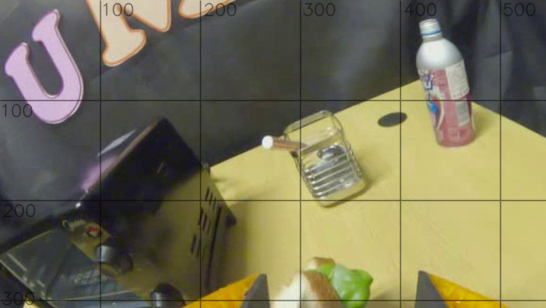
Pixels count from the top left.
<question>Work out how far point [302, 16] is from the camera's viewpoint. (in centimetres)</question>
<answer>About 65.0 centimeters</answer>
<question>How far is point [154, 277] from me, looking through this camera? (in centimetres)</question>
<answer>About 26.7 centimeters</answer>
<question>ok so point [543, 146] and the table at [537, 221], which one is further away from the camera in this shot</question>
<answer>Point [543, 146]</answer>
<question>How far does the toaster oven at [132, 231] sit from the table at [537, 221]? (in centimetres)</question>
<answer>About 40.6 centimeters</answer>
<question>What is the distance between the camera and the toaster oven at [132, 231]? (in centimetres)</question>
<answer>About 26.6 centimeters</answer>
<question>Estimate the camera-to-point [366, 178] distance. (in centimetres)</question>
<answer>About 42.7 centimeters</answer>
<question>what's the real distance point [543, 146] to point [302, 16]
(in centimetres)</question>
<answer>About 58.3 centimeters</answer>
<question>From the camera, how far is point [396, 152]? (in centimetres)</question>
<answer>About 45.0 centimeters</answer>
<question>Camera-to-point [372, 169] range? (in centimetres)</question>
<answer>About 43.7 centimeters</answer>
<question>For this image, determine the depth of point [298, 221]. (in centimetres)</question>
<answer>About 40.8 centimeters</answer>
